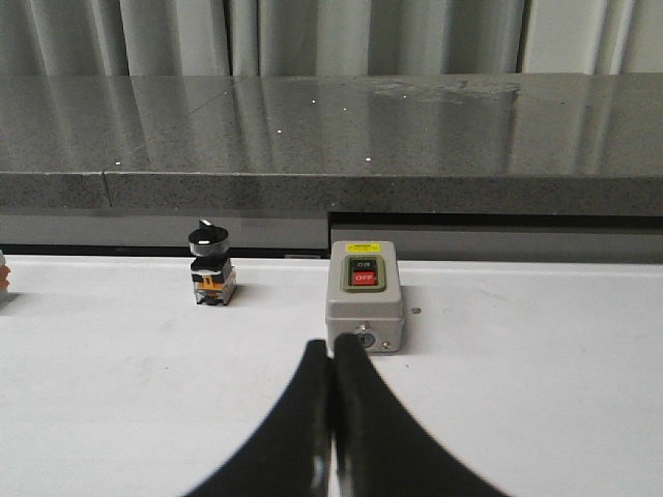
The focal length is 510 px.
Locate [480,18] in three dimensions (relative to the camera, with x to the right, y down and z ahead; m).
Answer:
(0.297, -0.426, 1.004)

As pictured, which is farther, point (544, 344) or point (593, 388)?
point (544, 344)

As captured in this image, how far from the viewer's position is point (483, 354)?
1.292 feet

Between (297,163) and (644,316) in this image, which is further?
(297,163)

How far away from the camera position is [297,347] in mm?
408

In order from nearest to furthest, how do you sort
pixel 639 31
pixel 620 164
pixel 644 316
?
1. pixel 644 316
2. pixel 620 164
3. pixel 639 31

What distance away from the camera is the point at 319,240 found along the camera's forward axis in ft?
1.778

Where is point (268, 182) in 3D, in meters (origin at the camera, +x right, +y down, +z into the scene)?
(-0.058, -0.052, 0.497)

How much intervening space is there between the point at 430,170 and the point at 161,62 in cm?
79.3

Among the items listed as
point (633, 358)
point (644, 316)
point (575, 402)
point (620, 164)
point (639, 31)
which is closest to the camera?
point (575, 402)

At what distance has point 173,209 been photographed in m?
0.520

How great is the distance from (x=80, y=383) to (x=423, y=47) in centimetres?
92.1

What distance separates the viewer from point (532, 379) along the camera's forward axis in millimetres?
369

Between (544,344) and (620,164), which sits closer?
(544,344)

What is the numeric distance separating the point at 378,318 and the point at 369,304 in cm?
1.3

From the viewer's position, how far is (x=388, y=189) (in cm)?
48.9

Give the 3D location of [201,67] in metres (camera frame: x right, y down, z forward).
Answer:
(-0.259, -0.345, 1.049)

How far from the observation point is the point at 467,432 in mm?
327

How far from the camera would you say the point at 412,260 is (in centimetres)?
53.4

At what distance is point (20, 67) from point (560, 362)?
3.968 feet

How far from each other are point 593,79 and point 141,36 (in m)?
0.869

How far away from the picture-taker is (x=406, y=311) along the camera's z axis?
44.7 cm

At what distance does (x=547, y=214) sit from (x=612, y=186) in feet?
0.194
